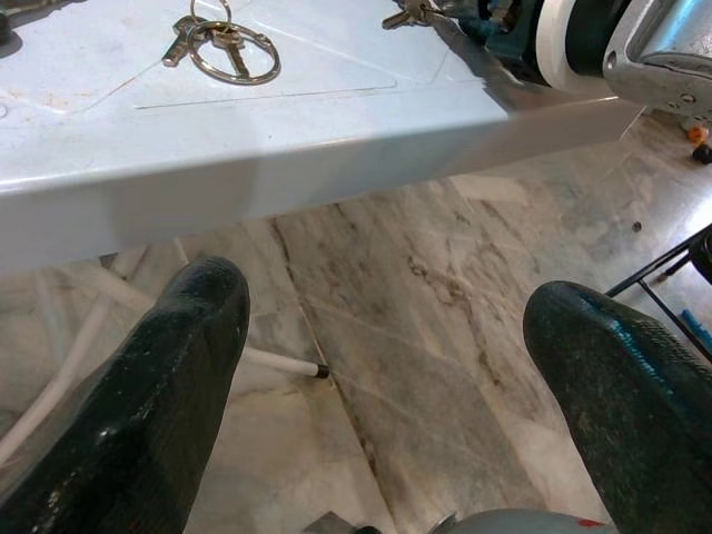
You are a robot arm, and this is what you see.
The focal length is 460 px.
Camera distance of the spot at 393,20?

28.0 cm

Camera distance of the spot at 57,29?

18.8 cm

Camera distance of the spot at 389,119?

20.9 cm

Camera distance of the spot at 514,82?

25.9 cm

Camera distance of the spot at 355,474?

82.1 cm

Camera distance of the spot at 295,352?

89.9 cm

